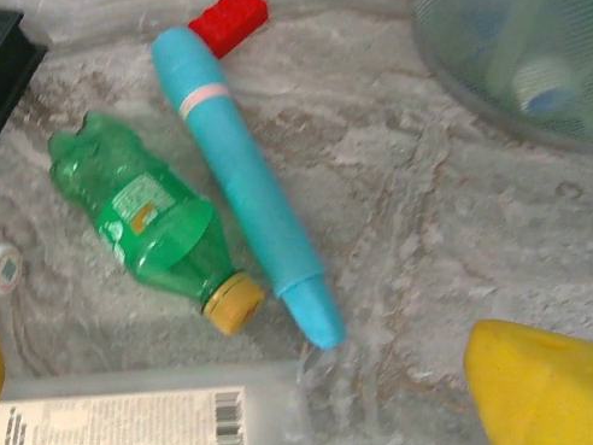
Operator: After mirroring the image left-to-right, is the teal pen-like tube on the left or right side?
Robot: Right
Operator: Scrolling through this picture from its lower end, which of the teal pen-like tube or the green plastic bottle located at <162, 229> do you come across first?
Robot: The green plastic bottle
Operator: Pushed sideways the long way to the frame's border, which border does the teal pen-like tube hit, left or right?
Robot: Right
Operator: In OpenGL-style texture coordinates with v = 0 at the bottom of the image, which has the greater v, the teal pen-like tube or the green plastic bottle located at <162, 229>?
Robot: The teal pen-like tube
Operator: If I add a logo on one half, which half keeps it off the green plastic bottle located at <162, 229>, left or right?
Robot: Right
